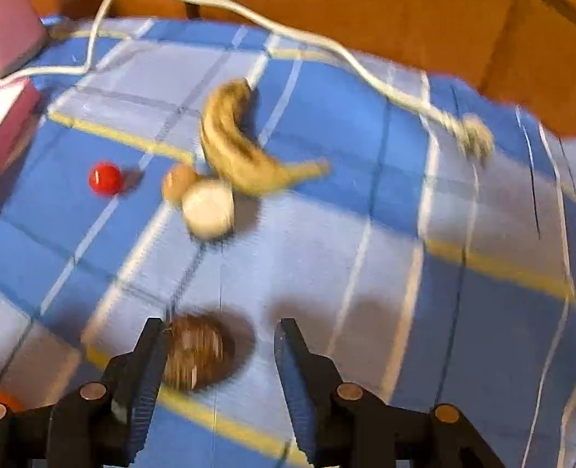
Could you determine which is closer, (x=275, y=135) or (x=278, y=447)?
(x=278, y=447)

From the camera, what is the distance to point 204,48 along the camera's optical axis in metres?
0.320

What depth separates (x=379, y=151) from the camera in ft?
0.846

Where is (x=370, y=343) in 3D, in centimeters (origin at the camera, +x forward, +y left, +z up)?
(18.8, -5.0, -6.3)

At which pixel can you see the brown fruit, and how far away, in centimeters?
(195, 351), 15.3 centimeters

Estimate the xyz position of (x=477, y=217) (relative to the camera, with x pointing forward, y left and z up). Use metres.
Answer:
(0.231, -0.147, 0.012)

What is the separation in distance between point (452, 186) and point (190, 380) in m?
0.219

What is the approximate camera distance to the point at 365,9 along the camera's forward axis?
1.030 ft

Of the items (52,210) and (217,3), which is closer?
(52,210)

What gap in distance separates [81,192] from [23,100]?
0.145m

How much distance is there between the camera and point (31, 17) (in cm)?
28.3

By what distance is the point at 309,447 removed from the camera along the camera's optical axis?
0.071 m

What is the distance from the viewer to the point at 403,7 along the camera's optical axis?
0.971 ft

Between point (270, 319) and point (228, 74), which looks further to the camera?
point (228, 74)

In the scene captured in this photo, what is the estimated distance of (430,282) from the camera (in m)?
0.213

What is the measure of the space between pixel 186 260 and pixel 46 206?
0.402ft

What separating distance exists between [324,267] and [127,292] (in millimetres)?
122

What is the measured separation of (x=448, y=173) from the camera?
0.237 metres
